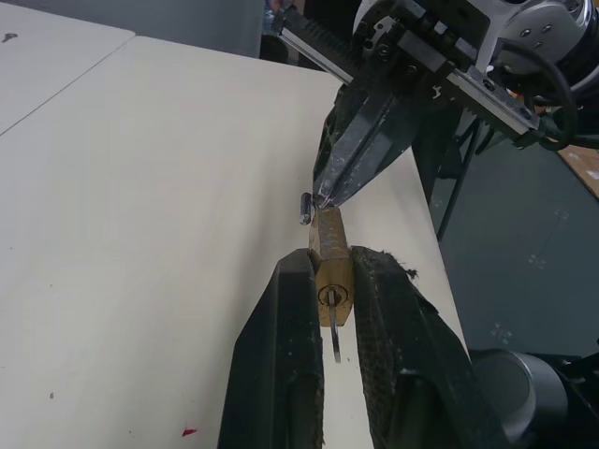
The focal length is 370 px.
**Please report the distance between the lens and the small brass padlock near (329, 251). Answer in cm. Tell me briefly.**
About 9.7 centimetres.

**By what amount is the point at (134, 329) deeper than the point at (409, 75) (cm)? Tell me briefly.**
Roughly 6.5 centimetres farther from the camera.

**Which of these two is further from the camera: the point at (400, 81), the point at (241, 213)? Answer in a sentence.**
I think the point at (241, 213).

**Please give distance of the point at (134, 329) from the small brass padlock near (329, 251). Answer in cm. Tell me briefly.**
Somewhere around 15.3 centimetres.

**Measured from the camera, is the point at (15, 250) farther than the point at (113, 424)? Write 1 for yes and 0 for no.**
1

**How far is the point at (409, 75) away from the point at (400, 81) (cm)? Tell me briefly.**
roughly 0.5 centimetres

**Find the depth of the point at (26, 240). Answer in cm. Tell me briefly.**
23.1 centimetres, roughly.

